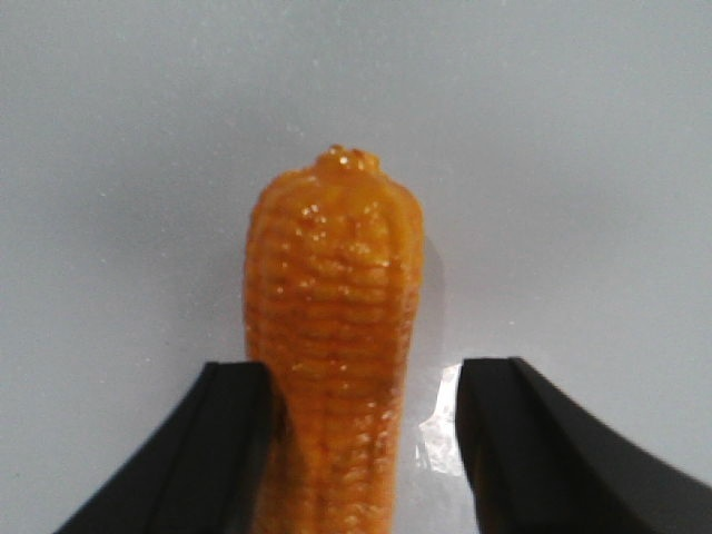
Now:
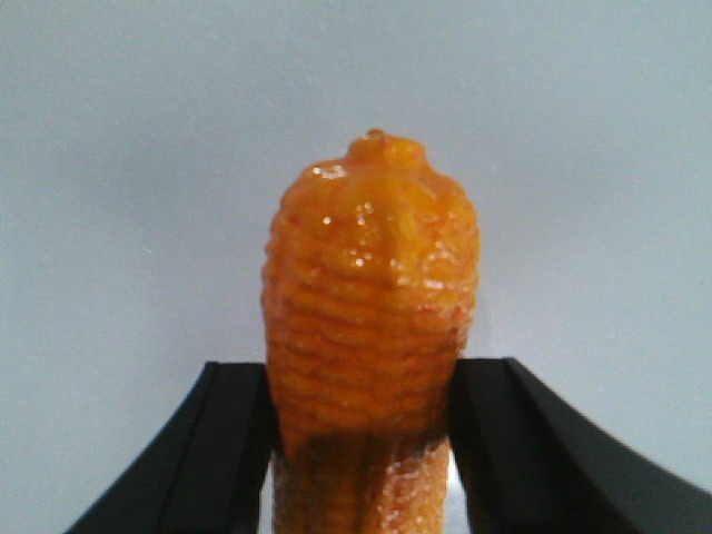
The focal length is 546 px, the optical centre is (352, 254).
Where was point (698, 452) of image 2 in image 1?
[685, 377]
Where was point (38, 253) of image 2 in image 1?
out of view
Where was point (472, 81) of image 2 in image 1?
out of view
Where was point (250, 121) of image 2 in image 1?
[171, 39]
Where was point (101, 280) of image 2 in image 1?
[26, 228]
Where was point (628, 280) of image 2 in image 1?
[593, 189]
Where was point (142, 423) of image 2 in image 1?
[82, 382]
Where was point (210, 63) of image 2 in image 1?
out of view
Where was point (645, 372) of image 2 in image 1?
[620, 290]
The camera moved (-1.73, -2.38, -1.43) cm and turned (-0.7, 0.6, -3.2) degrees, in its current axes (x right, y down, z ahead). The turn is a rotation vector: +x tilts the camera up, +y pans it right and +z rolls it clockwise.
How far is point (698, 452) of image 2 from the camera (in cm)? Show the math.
In image 1: (685, 377)
Lens distortion: small
Without the rotation = (685, 377) rotated by (0.7, -0.6, 3.2) degrees = (669, 387)
Shift in y = 387 - 452 = -65 px
Pixels from centre = 387 - 254 = 133 px
Depth = (focal length * move down - pixels from centre * move ahead) / shift = (546 * (-2.38) - 133 * (-1.43)) / (-65) = (-1299.48 - (-190.19)) / (-65) = -1109.29 / (-65) = 17.1 cm
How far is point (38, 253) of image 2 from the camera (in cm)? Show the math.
In image 1: out of view, so can't triangulate
Estimated depth ≈ 17.6 cm
